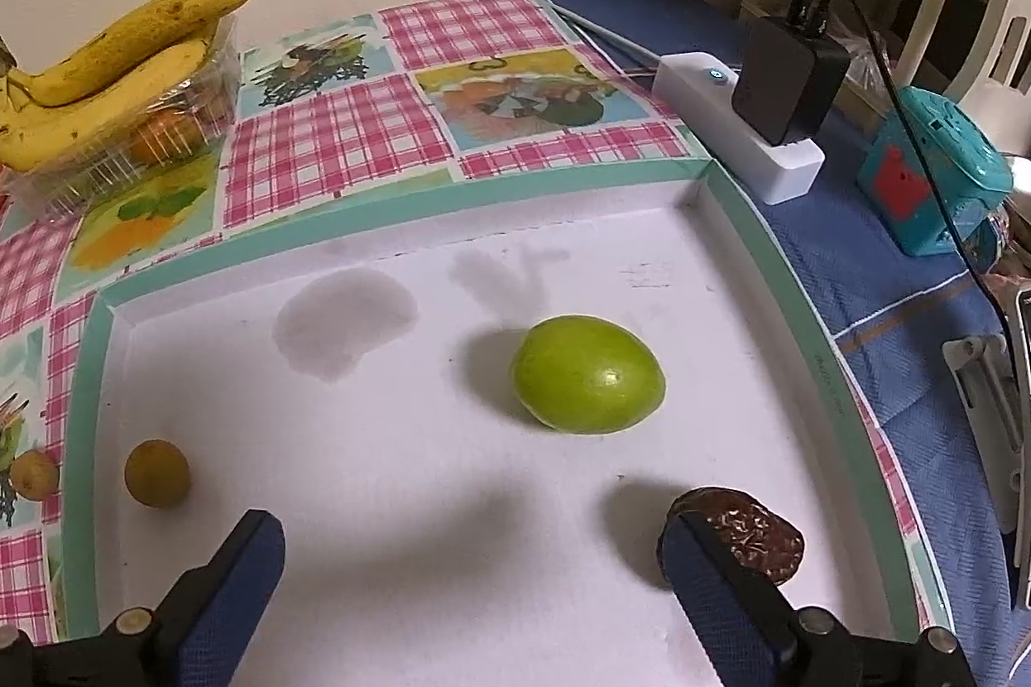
The green fruit near 585,377 — how wide is it in reality? 5 centimetres
Give the 3D distance separating the charger block near 695,82 and the tray near 474,672. 32 centimetres
Depth check: which is nearer the camera, the green fruit near 585,377 or the charger block? The green fruit
